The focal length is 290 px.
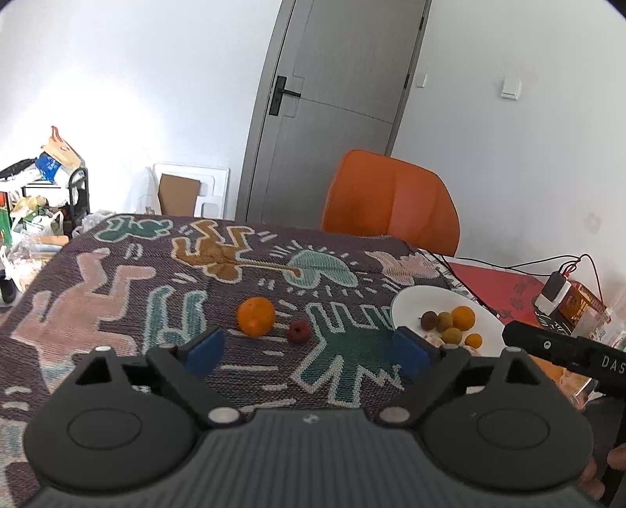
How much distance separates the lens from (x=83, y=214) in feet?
4.434

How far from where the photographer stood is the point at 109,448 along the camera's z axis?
0.039m

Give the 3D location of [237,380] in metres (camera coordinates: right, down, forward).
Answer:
(-0.067, 0.109, 0.244)

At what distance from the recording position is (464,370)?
0.261 feet

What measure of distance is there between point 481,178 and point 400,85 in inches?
35.77

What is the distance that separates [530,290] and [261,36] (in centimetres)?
168.2

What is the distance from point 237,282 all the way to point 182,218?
207 mm

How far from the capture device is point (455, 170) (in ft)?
3.917

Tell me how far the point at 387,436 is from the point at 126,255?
0.410 m

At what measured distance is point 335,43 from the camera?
1318 millimetres

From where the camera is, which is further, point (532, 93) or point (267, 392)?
point (532, 93)

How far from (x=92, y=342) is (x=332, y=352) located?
0.253 meters

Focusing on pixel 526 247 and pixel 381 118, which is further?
pixel 381 118

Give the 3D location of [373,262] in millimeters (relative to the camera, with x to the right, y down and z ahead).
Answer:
(108, 3, 495)

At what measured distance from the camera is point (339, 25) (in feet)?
4.130

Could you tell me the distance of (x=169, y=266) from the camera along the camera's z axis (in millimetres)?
357

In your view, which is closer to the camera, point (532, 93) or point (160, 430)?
point (160, 430)

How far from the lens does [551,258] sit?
71.8cm

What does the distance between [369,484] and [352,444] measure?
0.011m

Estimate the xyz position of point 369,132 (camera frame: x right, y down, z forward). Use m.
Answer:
(0.364, -0.793, 1.653)

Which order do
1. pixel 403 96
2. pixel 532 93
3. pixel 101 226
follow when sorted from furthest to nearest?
pixel 403 96, pixel 532 93, pixel 101 226

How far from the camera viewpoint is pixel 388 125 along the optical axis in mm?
1651

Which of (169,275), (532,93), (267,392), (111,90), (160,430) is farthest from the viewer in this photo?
(111,90)
